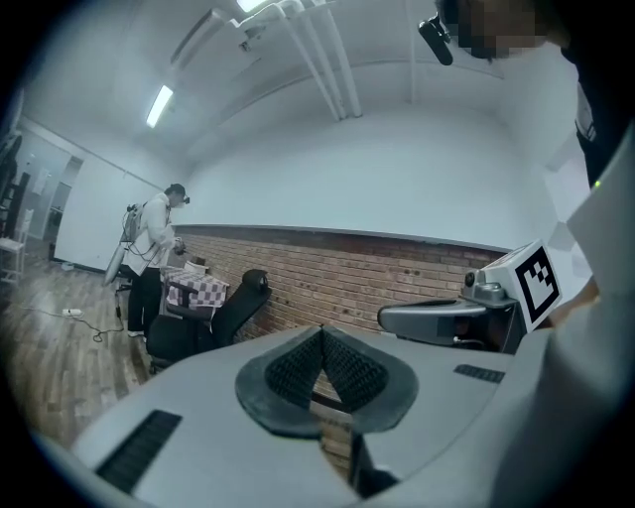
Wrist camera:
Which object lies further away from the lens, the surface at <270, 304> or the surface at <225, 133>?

the surface at <225, 133>

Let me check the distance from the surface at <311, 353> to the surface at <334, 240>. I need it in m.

1.17 m

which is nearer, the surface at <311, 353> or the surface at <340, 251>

the surface at <311, 353>

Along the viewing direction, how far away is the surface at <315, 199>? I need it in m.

1.24 m

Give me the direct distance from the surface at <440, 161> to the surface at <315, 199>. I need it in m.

1.10 m

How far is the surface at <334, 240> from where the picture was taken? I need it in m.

1.23 m

